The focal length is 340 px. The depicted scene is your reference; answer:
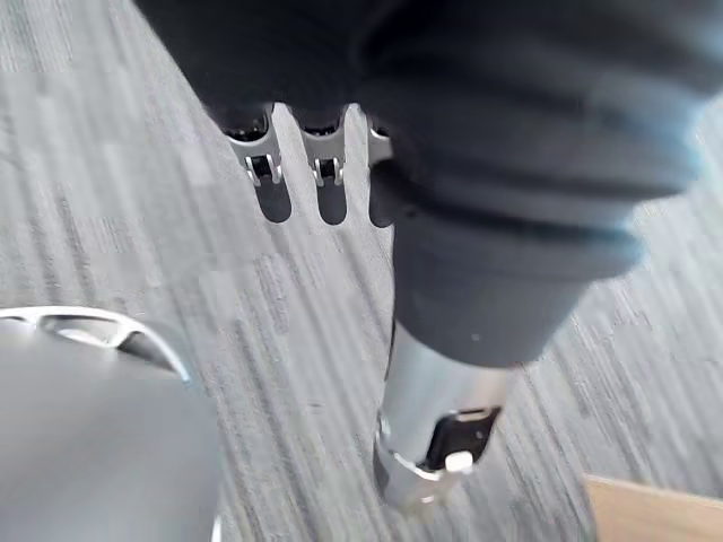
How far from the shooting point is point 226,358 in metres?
0.534

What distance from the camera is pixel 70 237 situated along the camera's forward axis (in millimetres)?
492

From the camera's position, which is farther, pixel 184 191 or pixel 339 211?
pixel 184 191

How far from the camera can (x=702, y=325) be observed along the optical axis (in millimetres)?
1149

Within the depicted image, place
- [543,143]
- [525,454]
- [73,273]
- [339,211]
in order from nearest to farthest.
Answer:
[543,143], [339,211], [73,273], [525,454]

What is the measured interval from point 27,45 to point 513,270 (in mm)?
852

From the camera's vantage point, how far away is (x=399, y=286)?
63 mm

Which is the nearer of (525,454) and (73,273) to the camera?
(73,273)

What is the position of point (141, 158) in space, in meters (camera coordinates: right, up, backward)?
(-0.379, 0.201, -0.562)

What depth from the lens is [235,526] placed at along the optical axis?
19.00 inches

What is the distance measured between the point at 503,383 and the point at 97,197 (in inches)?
25.62

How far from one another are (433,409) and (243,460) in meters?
0.531

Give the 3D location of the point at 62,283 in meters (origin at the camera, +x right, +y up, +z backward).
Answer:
(-0.429, -0.004, -0.473)

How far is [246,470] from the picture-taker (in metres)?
0.507

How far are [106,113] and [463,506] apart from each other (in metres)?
0.920

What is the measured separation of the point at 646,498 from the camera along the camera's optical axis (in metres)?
0.607

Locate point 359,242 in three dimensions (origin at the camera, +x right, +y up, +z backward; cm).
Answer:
(-2.6, 7.8, -68.6)

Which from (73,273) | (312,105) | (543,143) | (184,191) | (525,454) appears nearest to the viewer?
(543,143)

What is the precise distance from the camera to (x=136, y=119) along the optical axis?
57.7cm

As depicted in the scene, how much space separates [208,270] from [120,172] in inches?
8.07

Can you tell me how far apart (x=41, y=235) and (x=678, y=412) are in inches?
58.47

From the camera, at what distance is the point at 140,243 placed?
526 millimetres
